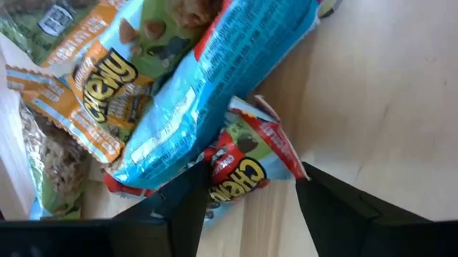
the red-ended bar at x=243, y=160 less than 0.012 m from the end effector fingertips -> nope
